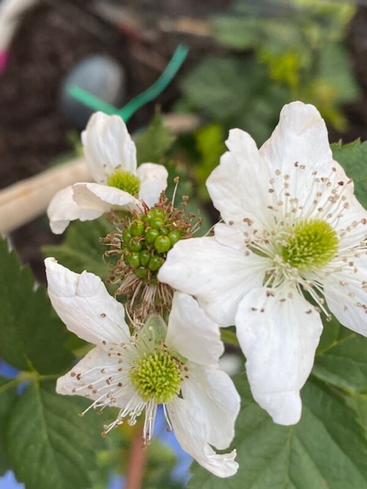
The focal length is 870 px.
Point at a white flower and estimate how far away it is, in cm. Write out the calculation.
Location: (150, 366)
Edge pixels: (45, 263), (236, 463)
Size in pixels = √((236 − 45)² + (463 − 263)²) = 277 px
True size ≈ 4.4 cm
Distance from the camera = focal length × true size ÷ size in pixels = 870 × 4.4 ÷ 277 = 13.8 cm
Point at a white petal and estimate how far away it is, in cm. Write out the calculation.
Location: (278, 349)
Edge pixels: (263, 287), (284, 424)
Size in pixels = √((284 − 263)² + (424 − 287)²) = 139 px
True size ≈ 2.2 cm
Distance from the camera = focal length × true size ÷ size in pixels = 870 × 2.2 ÷ 139 = 13.8 cm
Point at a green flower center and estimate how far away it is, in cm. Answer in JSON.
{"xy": [310, 244], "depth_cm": 14.6}
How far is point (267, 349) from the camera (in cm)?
13.5
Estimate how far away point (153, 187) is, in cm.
15.9
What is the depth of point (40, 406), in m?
0.174
